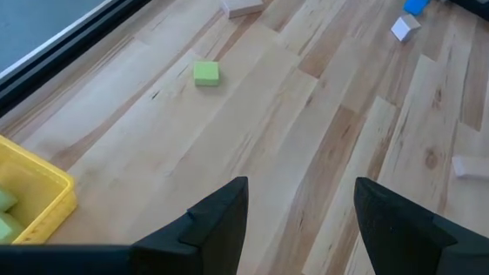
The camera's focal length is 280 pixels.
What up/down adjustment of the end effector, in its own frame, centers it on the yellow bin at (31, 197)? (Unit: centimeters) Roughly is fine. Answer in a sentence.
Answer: Shift 9 centimetres down.
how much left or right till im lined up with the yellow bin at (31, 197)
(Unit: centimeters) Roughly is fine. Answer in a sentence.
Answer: My estimate is 25 centimetres left.
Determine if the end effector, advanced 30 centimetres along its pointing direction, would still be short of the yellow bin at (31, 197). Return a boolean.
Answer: false
